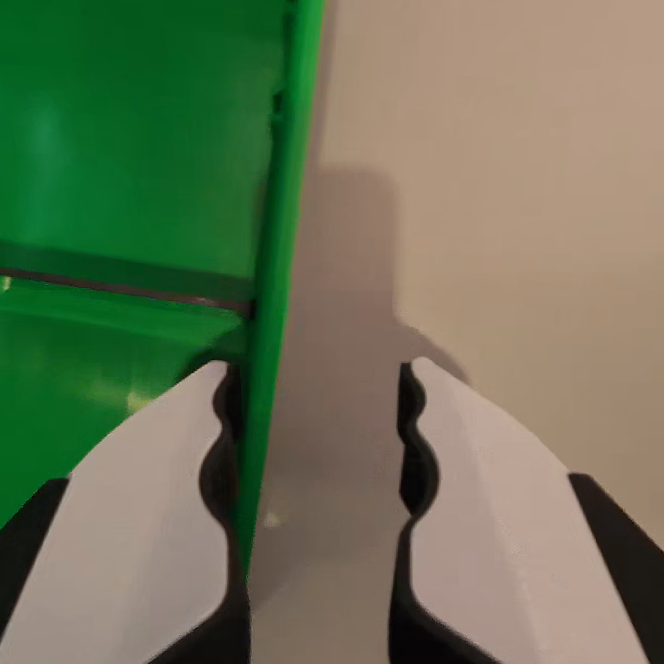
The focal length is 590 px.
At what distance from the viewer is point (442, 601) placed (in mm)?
69

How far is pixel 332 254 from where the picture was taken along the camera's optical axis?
0.216 meters

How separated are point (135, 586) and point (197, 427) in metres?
0.036

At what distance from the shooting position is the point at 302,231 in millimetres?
216

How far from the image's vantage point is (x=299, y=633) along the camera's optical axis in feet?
0.695

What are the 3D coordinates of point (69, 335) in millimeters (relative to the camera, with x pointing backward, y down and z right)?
(-209, 4, -93)

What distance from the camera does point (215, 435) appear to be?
10.2 cm

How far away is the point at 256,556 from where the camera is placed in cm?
21.2

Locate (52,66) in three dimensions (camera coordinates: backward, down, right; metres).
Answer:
(-0.213, -0.087, -0.095)

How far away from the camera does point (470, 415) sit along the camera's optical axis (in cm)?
10.8

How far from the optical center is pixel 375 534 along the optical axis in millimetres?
214

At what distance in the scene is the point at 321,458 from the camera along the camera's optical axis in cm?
21.4

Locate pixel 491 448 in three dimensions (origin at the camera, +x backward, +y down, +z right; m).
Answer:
(-0.098, 0.021, 0.027)
